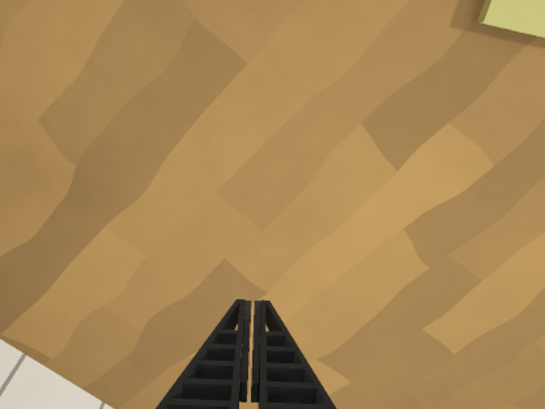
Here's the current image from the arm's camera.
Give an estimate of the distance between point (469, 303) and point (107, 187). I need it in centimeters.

roughly 18.0 cm

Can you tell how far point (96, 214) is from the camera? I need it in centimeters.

roughly 20.0 cm

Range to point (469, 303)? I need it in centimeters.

roughly 22.7 cm

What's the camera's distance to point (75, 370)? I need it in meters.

roughly 0.241 m

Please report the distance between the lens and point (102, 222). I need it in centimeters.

roughly 20.2 cm

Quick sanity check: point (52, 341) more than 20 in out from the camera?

nope

